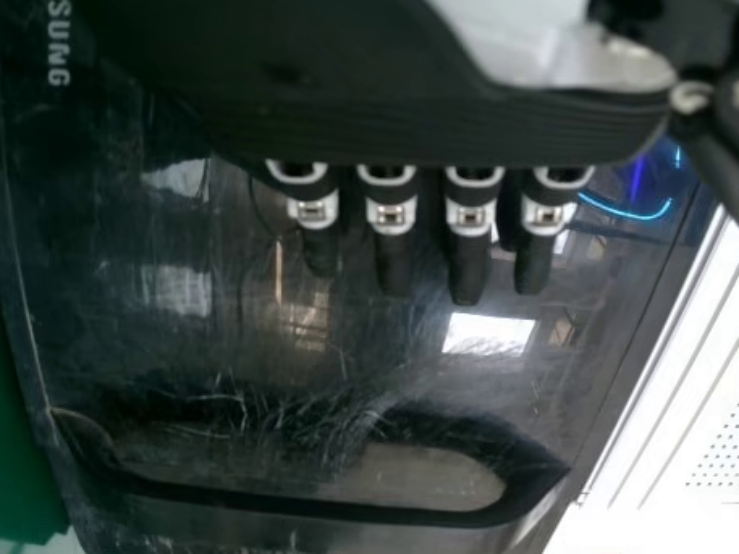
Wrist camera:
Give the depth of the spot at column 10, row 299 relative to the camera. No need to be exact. 224 millimeters
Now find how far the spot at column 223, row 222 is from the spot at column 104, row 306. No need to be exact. 60 millimeters
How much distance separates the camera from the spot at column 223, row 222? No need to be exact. 210 millimeters
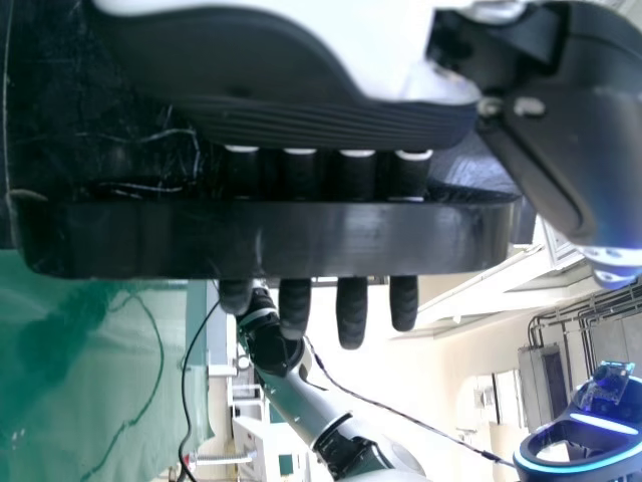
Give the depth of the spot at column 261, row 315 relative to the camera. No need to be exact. 477 millimeters
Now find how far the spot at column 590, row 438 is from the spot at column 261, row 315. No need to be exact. 375 millimeters
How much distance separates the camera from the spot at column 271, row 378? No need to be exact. 409 millimeters
